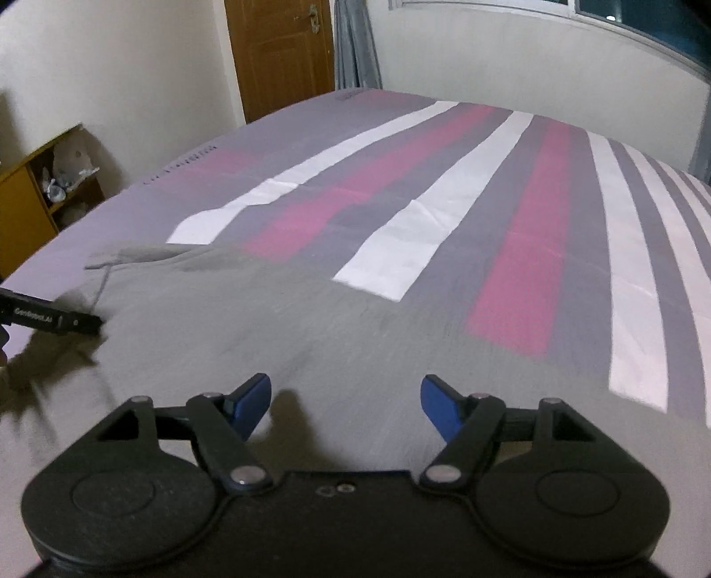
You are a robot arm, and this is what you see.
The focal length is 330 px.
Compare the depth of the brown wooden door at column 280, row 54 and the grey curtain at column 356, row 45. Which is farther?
brown wooden door
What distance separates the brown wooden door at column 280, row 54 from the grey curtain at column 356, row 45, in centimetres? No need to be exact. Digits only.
65
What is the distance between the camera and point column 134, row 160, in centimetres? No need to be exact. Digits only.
161
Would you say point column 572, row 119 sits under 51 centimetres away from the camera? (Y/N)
N
